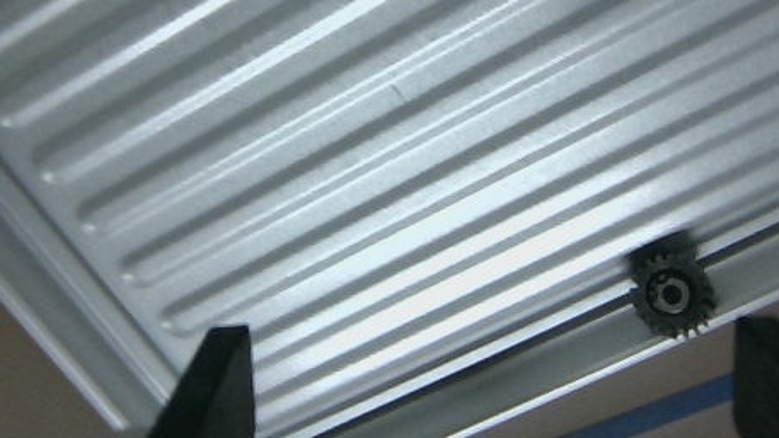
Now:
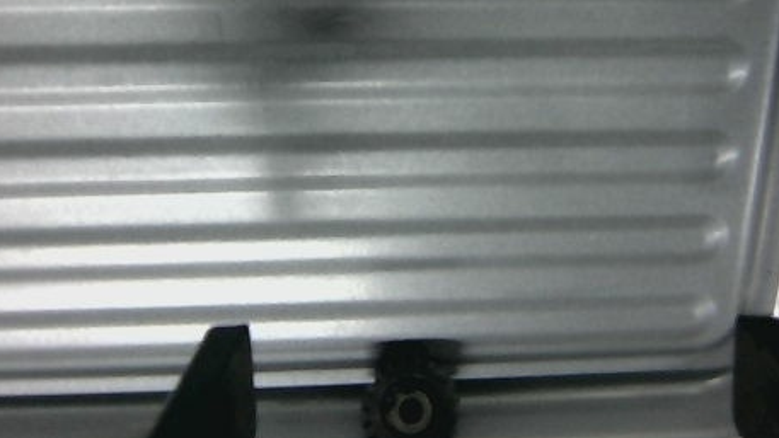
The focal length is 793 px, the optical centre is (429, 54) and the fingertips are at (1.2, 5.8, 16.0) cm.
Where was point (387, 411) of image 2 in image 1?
[654, 302]
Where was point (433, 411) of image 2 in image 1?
[689, 288]
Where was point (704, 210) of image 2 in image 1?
out of view
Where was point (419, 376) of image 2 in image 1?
[665, 267]
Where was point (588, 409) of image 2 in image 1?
out of view
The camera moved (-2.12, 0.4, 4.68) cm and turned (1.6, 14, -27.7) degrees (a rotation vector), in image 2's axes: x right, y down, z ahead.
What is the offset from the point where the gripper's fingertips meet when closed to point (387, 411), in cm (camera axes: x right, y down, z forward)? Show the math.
In image 1: (654, 302)
Lens distortion: small
With the camera's turn undone = (654, 302) rotated by (-1.6, -14, 27.7) degrees = (320, 351)
Disparity in x = 320 - 387 = -67 px
Pixels from centre = 320 - 429 = -109 px
Depth = (focal length × move right - pixels from centre × move ahead) / disparity = (793 × (-2.12) - (-109) × 4.68) / (-67) = (-1681.16 - (-510.12)) / (-67) = -1171.04 / (-67) = 17.5 cm
Right of the camera = (x - centre x) × depth / focal length = (387 - 429) × 17.5 / 793 = -0.9 cm
Down from the camera = (y - centre y) × depth / focal length = (411 - 54) × 17.5 / 793 = 7.9 cm
From the fingertips = (right, down, depth) - fingertips = (-0.9, 7.9, 17.5) - (1.2, 5.8, 16.0) = (-2.1, 2.1, 1.5) cm
Between the fingers? no
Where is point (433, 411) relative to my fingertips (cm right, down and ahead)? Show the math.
In image 1: (689, 288)
Lens distortion: small
With the camera's turn undone = (689, 288) rotated by (-1.6, -14, 27.7) degrees = (357, 351)
Disparity in x = 357 - 433 = -76 px
Pixels from centre = 357 - 429 = -72 px
Depth = (focal length × move right - pixels from centre × move ahead) / disparity = (793 × (-2.12) - (-72) × 4.68) / (-76) = (-1681.16 - (-336.96)) / (-76) = -1344.2 / (-76) = 17.7 cm
Right of the camera = (x - centre x) × depth / focal length = (433 - 429) × 17.7 / 793 = 0.1 cm
Down from the camera = (y - centre y) × depth / focal length = (411 - 54) × 17.7 / 793 = 8.0 cm
From the fingertips = (right, down, depth) - fingertips = (0.1, 8.0, 17.7) - (1.2, 5.8, 16.0) = (-1.1, 2.2, 1.7) cm
Between the fingers? no
